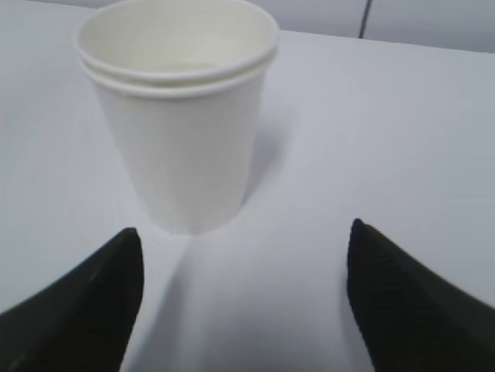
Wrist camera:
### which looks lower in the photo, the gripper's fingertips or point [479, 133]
The gripper's fingertips

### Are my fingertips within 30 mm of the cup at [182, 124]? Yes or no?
No

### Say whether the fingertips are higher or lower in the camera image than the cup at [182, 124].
Lower

